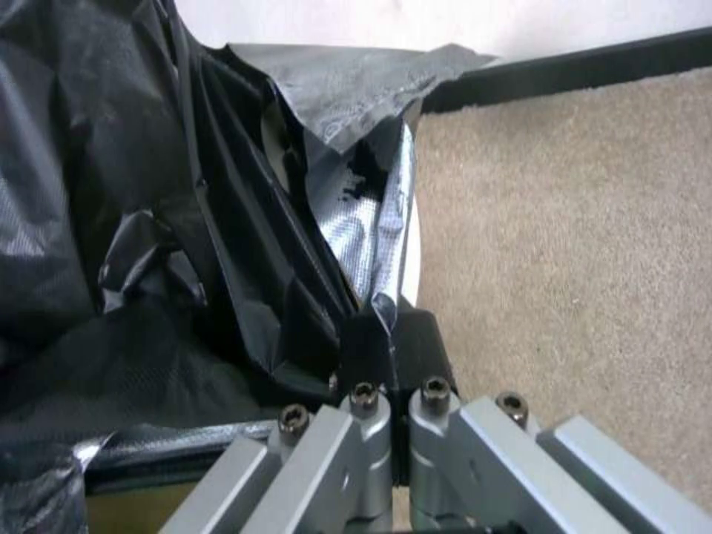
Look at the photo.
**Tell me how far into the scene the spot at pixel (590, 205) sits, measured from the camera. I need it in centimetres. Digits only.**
49.1

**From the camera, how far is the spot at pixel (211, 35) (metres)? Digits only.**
0.520

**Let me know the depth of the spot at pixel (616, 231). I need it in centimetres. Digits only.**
47.2

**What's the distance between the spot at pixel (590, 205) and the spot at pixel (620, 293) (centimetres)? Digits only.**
10.3

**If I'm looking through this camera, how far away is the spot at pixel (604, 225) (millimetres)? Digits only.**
477

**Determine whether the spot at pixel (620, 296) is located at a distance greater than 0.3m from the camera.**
Yes

